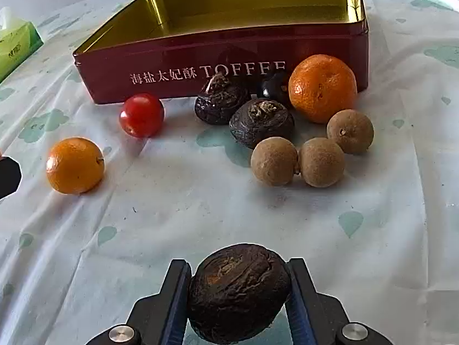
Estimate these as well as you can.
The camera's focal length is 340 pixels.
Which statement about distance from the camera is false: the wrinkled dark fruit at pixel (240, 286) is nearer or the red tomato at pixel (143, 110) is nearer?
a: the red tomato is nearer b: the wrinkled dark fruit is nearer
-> a
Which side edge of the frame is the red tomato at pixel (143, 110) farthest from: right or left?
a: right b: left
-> a
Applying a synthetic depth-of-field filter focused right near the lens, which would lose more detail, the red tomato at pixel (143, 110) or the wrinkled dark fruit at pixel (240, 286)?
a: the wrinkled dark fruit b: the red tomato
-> b
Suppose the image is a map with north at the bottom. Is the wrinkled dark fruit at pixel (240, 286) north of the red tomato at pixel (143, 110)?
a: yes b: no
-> a
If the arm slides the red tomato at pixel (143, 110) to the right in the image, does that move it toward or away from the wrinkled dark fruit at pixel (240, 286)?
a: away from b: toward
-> b
